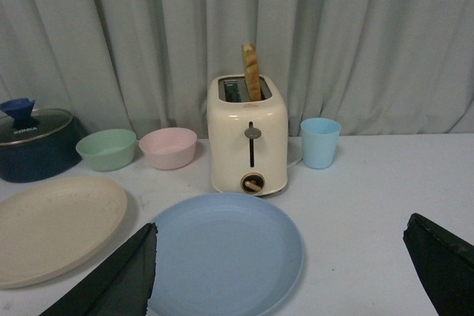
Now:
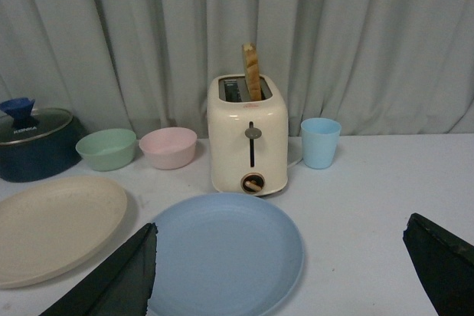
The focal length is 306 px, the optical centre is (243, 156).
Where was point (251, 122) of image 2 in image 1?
[251, 122]
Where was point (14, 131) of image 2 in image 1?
[15, 132]
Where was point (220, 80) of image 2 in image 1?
[219, 80]
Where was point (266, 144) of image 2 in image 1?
[266, 144]
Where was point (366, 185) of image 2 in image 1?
[366, 185]
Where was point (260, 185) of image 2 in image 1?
[260, 185]
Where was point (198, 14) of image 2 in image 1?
[198, 14]
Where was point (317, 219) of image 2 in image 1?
[317, 219]
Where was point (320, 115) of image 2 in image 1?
[320, 115]
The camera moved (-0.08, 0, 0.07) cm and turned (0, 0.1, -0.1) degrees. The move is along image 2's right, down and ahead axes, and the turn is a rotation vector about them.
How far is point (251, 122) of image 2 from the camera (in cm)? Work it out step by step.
In image 1: (251, 122)
Lens distortion: small
Corrected for the turn = (251, 122) rotated by (0, -0.1, 0.1) degrees = (251, 122)
Parallax in x = 251 - 251 = 0 px, too small to triangulate
Depth by eye: about 45.3 cm
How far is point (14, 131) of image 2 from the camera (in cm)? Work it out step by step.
In image 1: (15, 132)
Lens distortion: small
Corrected for the turn = (15, 132) rotated by (0, -0.1, 0.1) degrees = (14, 132)
Parallax in y = 132 - 131 = 1 px, too small to triangulate
Depth by eye: about 57.3 cm
